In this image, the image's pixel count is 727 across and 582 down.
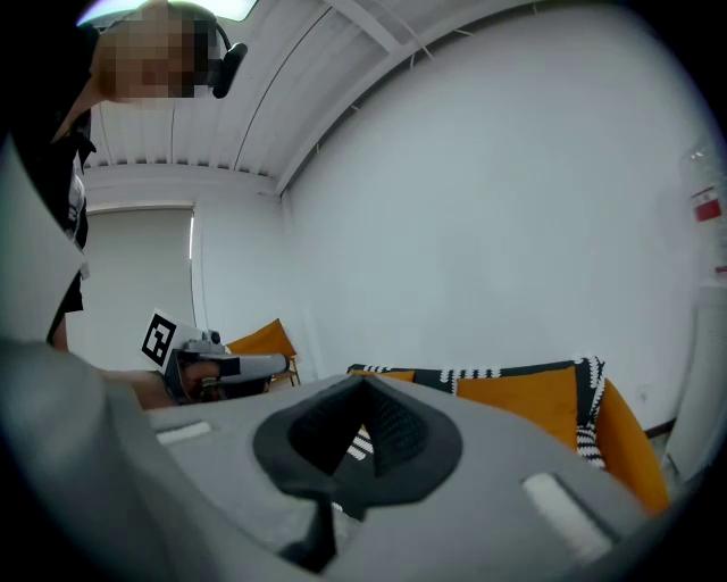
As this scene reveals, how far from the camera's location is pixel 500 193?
63.0 cm

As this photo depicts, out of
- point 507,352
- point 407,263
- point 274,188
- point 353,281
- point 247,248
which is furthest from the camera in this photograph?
point 274,188

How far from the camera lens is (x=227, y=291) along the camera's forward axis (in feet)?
4.54

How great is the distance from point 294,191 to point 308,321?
1.61 meters

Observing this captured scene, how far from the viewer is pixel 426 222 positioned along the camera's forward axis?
0.91 meters

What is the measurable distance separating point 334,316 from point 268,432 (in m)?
1.49

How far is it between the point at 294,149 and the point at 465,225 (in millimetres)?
1982

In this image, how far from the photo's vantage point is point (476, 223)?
0.73 m

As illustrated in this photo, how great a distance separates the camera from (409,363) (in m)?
1.03

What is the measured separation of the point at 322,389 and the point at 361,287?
3.878ft

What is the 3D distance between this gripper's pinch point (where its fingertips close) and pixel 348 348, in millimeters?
1391

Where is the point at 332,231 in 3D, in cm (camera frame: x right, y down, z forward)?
(-26.9, -50.8, 146.7)

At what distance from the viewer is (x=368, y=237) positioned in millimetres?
1195

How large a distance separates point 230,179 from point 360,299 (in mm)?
2057

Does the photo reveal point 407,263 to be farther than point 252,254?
No

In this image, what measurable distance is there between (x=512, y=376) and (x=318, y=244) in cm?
171.0

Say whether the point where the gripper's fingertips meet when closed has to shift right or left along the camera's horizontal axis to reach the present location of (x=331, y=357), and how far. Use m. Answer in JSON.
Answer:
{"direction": "left", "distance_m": 0.300}

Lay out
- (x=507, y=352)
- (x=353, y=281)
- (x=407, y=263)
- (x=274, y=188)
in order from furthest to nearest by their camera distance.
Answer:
1. (x=274, y=188)
2. (x=353, y=281)
3. (x=407, y=263)
4. (x=507, y=352)

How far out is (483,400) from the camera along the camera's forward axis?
57.0 centimetres

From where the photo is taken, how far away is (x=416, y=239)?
37.75 inches

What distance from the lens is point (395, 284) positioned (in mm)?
1074

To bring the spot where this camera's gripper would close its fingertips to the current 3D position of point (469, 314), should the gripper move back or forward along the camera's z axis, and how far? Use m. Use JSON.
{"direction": "forward", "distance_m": 0.677}

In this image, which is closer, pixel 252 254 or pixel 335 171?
pixel 335 171

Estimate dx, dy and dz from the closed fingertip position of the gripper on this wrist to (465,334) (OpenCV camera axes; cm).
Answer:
(53.9, 18.6, 69.6)

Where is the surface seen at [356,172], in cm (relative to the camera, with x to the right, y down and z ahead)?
(-5.3, -94.3, 123.6)

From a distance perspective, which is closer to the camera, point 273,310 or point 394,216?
point 394,216

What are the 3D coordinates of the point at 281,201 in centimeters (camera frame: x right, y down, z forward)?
(-107.6, -114.9, 200.9)
